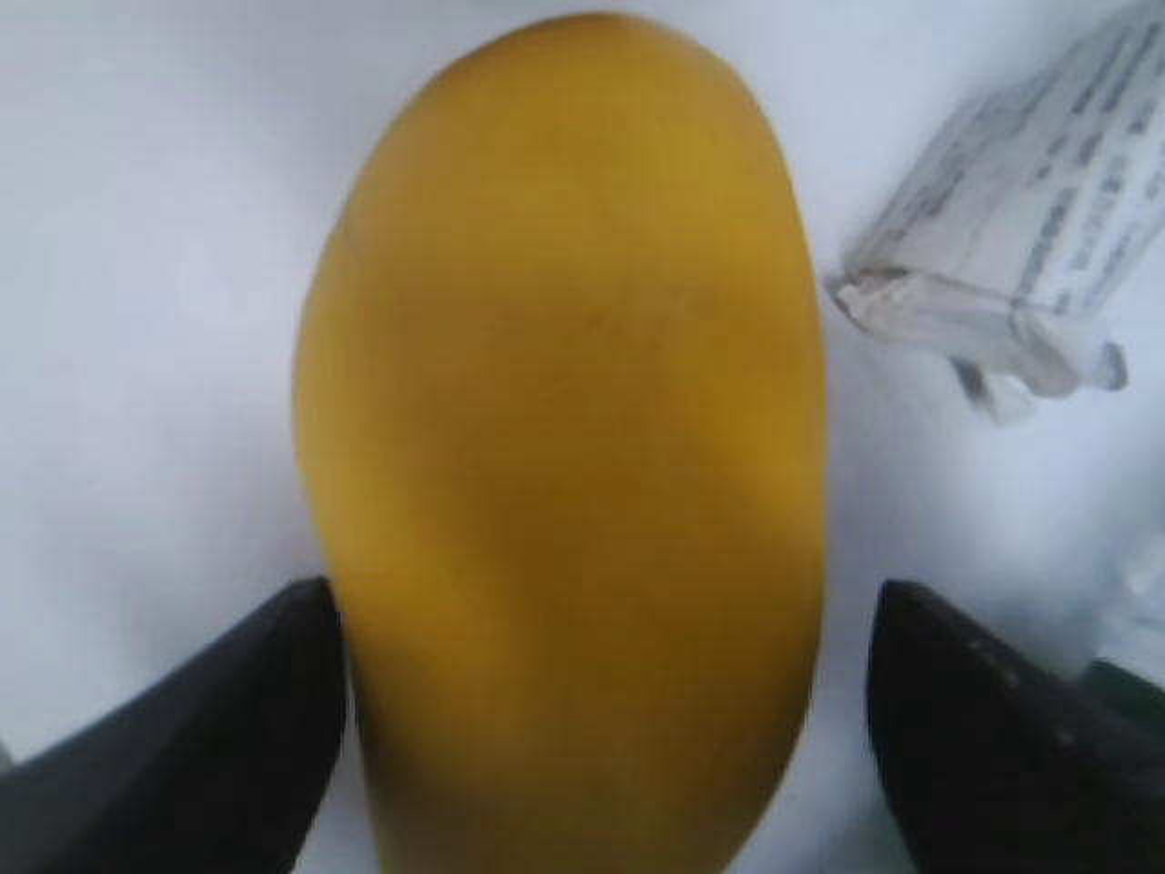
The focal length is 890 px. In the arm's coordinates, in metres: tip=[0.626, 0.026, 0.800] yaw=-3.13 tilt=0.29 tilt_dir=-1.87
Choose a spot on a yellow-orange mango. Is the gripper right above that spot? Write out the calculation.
Yellow-orange mango: at (565, 419)
Where the gripper would land: (599, 639)
Gap right in the picture ≈ -0.008 m
Gap up in the picture ≈ 0.033 m
Picture right, in the arm's axes = (cos(yaw), sin(yaw)) = (cos(-3.13), sin(-3.13)) = (-1.000, -0.012)
Picture up, in the arm's axes = (-sin(yaw), cos(yaw)) = (0.012, -1.000)
Move = gap right × picture right + gap up × picture up = -0.008 × (-1.000, -0.012) + 0.033 × (0.012, -1.000) = (0.008, -0.033) m
New position = tip + move = (0.626, 0.026) + (0.008, -0.033) = (0.634, -0.007) m
Distance to move = √(0.008² + (-0.033)²) = 0.034 m
Lined up (within 0.02 m)? 0.034 ≥ 0.02, so no
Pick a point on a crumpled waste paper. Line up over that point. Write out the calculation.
Crumpled waste paper: at (1020, 237)
Where the gripper would land: (599, 639)
Gap right in the picture ≈ 0.053 m
Gap up in the picture ≈ 0.053 m
Picture right, in the arm's axes = (cos(yaw), sin(yaw)) = (cos(-3.13), sin(-3.13)) = (-1.000, -0.012)
Picture up, in the arm's axes = (-sin(yaw), cos(yaw)) = (0.012, -1.000)
Move = gap right × picture right + gap up × picture up = 0.053 × (-1.000, -0.012) + 0.053 × (0.012, -1.000) = (-0.052, -0.054) m
New position = tip + move = (0.626, 0.026) + (-0.052, -0.054) = (0.574, -0.028) m
Distance to move = √((-0.052)² + (-0.054)²) = 0.075 m
Already lined up (within 0.02 m)? 0.075 ≥ 0.02, so no
